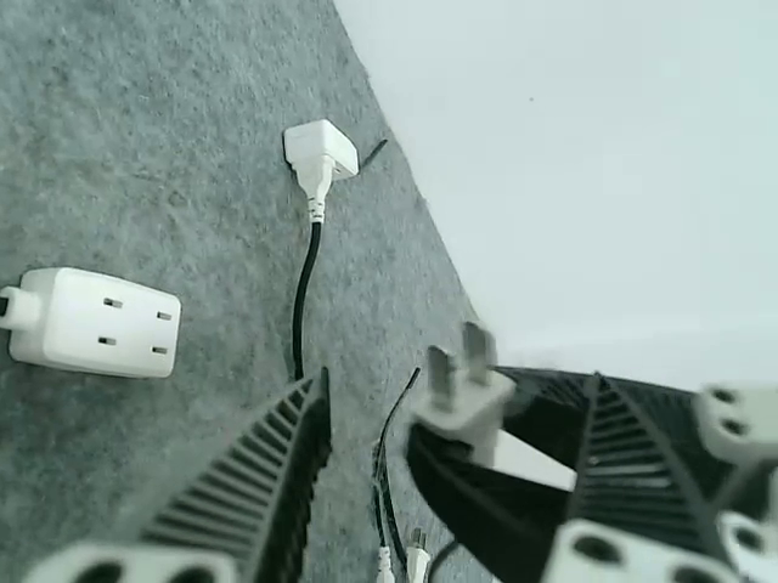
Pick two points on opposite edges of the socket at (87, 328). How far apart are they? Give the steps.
Actual size ≈ 3.0 cm
Opposite edges: (82, 371), (94, 272)
Size in the image = √((94 - 82)² + (371 - 272)²) = 100 px
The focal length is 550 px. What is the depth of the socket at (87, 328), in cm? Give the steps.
Depth = focal length · actual size / size in the image = 550 · 3.0 / 100 = 16.5 cm
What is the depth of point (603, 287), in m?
0.66
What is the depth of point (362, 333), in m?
0.40
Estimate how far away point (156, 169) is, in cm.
22.3
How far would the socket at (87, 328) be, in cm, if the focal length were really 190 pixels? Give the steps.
Depth = focal length · actual size / size in the image = 190 · 3.0 / 100 = 5.7 cm
